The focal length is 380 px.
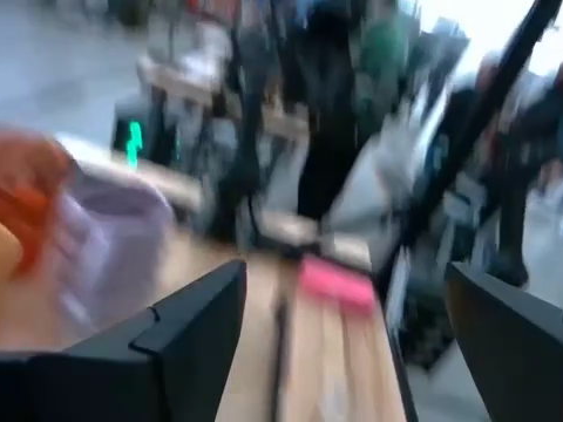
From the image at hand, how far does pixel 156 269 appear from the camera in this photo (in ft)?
1.11

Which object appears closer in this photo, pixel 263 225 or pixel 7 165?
pixel 7 165

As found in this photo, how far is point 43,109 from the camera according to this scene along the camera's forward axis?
283.4 centimetres

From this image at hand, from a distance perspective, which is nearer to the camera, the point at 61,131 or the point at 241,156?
the point at 241,156

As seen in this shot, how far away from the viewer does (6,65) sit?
10.618 feet

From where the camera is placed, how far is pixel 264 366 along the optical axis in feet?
1.79

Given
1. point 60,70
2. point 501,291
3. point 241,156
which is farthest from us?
point 60,70

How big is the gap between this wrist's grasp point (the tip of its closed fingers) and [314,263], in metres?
0.68

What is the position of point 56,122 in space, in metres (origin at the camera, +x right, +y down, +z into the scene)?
(-1.528, -0.606, 2.746)

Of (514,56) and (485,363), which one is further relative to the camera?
(514,56)

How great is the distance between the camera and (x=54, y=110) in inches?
113.04

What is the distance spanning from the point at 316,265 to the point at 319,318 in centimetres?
12.3

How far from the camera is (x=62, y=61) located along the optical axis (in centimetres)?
373.2

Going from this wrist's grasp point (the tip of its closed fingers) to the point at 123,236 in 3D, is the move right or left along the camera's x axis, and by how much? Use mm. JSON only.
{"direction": "left", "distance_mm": 140}

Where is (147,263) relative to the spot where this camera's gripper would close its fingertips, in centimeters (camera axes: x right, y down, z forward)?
(-13.0, 2.3, 21.5)

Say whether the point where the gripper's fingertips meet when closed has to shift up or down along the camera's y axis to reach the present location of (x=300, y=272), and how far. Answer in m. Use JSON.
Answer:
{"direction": "down", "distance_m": 0.102}

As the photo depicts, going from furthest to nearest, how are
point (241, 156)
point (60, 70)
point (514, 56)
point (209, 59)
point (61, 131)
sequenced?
point (60, 70)
point (61, 131)
point (209, 59)
point (241, 156)
point (514, 56)

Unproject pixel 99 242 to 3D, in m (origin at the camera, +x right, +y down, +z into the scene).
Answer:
(-0.136, 0.024, 0.299)

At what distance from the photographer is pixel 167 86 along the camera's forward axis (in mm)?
1666

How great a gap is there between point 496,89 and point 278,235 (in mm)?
483

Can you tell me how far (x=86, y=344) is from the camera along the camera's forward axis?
0.214 feet

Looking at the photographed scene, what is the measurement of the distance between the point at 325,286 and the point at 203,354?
2.150 ft

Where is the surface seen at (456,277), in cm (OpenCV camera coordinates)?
(4.6, 1.7, 9.4)

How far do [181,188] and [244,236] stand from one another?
0.705 feet

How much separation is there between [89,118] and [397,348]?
295.7 centimetres

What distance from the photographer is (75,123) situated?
9.281 ft

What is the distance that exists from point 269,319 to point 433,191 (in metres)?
0.37
